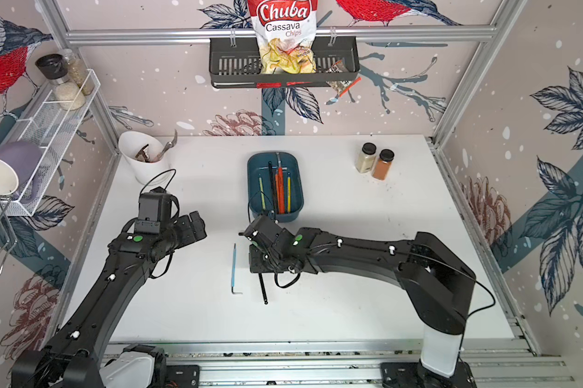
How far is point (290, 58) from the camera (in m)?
0.883
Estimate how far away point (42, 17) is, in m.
0.883
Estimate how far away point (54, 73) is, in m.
0.801
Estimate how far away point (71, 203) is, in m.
1.013
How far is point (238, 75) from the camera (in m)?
0.948
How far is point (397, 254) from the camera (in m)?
0.515
